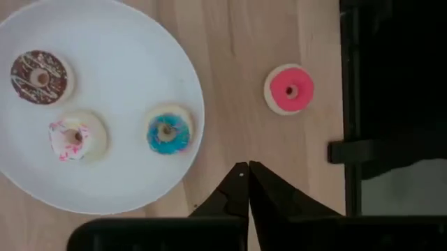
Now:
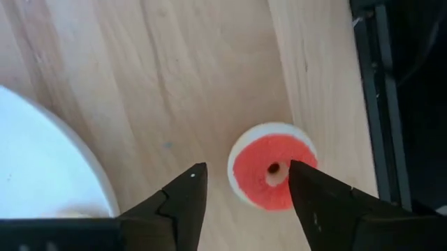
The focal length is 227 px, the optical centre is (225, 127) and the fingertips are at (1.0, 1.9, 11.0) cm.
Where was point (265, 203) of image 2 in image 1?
[286, 108]
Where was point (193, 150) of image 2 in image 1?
[243, 77]
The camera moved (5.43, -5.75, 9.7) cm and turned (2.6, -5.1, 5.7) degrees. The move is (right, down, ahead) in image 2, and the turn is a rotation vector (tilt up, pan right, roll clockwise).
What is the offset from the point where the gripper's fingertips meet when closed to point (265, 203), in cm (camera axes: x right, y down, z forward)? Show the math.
In image 1: (286, 108)
Lens distortion: small
With the camera's turn undone = (286, 108) rotated by (-2.6, 5.1, -5.7) degrees = (306, 111)
Disparity in y = 111 - 203 = -92 px
Pixels from centre = 111 - 127 = -16 px
Depth = (focal length * move down - pixels from centre * move ahead) / disparity = (227 * (-5.75) - (-16) * 9.7) / (-92) = (-1305.25 - (-155.2)) / (-92) = -1150.05 / (-92) = 12.5 cm
Right of the camera = (x - centre x) * depth / focal length = (265 - 225) * 12.5 / 227 = 2.2 cm
Down from the camera = (y - centre y) * depth / focal length = (203 - 127) * 12.5 / 227 = 4.2 cm
Offset = (right, down, depth) - fingertips = (2.2, 4.2, 12.5) - (1.0, 1.9, 11.0) = (1.2, 2.3, 1.5) cm
Between the fingers? no
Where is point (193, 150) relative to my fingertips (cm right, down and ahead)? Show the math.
In image 1: (243, 77)
Lens distortion: small
With the camera's turn undone = (243, 77) rotated by (-2.6, 5.1, -5.7) degrees = (259, 85)
Disparity in x = 259 - 193 = 66 px
Pixels from centre = 259 - 225 = 34 px
Depth = (focal length * move right - pixels from centre * move ahead) / disparity = (227 * 5.43 - 34 * 9.7) / 66 = (1232.61 - 329.8) / 66 = 902.81 / 66 = 13.7 cm
Right of the camera = (x - centre x) * depth / focal length = (193 - 225) * 13.7 / 227 = -1.9 cm
Down from the camera = (y - centre y) * depth / focal length = (150 - 127) * 13.7 / 227 = 1.4 cm
Offset = (right, down, depth) - fingertips = (-1.9, 1.4, 13.7) - (1.0, 1.9, 11.0) = (-2.9, -0.5, 2.7) cm
Between the fingers? no
